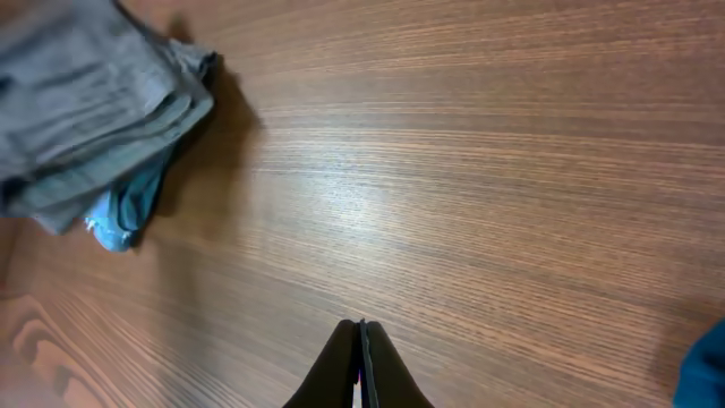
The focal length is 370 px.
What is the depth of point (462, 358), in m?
0.258
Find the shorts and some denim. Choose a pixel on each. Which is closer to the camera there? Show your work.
Shorts: pixel (92, 102), depth ≈ 36.8 cm
Denim: pixel (119, 215), depth ≈ 43.7 cm
Depths: 36.8 < 43.7
Closer to the camera: shorts
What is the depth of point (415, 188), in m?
0.297
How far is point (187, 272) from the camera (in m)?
0.424
